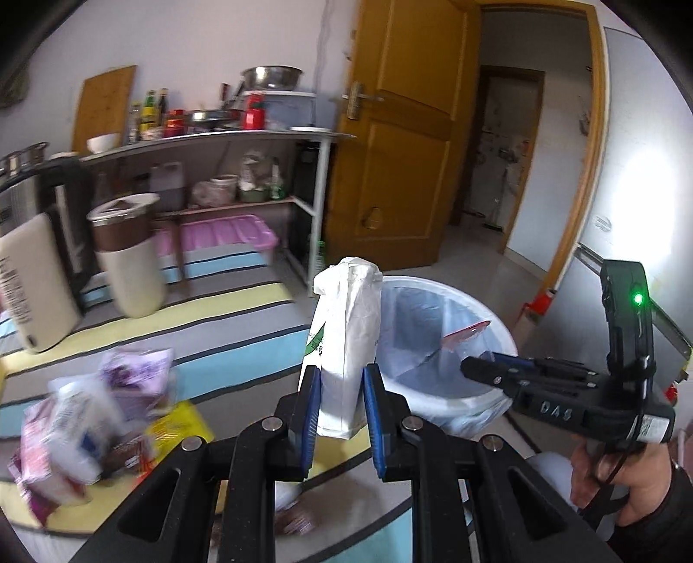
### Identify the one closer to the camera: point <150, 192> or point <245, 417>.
Point <245, 417>

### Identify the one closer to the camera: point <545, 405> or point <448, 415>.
Point <545, 405>

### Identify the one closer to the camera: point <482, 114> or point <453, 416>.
Point <453, 416>

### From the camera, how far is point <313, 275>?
About 1.196m

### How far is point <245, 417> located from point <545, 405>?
About 0.212m

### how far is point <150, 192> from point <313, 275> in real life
About 0.855m

